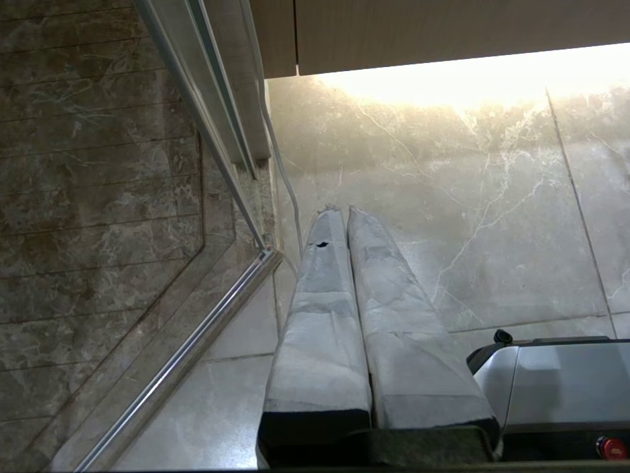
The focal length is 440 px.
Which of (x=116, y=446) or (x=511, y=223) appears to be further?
(x=511, y=223)

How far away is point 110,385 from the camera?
2.157ft

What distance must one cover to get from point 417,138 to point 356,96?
5.67 inches

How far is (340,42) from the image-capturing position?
0.569 meters

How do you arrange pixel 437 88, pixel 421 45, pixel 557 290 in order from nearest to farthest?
pixel 421 45 → pixel 557 290 → pixel 437 88

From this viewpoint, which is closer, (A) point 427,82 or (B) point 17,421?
(B) point 17,421

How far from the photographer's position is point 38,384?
0.656 meters

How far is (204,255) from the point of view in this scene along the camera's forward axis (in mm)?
733

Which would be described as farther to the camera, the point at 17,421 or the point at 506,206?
the point at 506,206

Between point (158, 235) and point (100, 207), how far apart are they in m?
0.120

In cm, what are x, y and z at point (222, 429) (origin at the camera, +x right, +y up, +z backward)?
(-14.7, -30.3, -66.6)

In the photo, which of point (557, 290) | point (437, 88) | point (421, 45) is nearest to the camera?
point (421, 45)

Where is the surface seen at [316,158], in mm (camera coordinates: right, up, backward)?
(-1, 145, -805)

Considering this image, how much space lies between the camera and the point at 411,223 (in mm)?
772

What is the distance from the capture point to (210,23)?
404mm

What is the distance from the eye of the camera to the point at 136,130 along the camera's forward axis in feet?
2.624

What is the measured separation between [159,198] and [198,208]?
0.074 meters

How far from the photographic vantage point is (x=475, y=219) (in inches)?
30.52

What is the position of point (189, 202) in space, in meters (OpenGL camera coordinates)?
(-0.227, 0.060, -0.763)

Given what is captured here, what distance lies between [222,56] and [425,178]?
44.6 cm

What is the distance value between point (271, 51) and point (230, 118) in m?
0.109

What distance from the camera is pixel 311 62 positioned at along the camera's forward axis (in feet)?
1.966

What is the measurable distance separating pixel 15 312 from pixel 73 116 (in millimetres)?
372
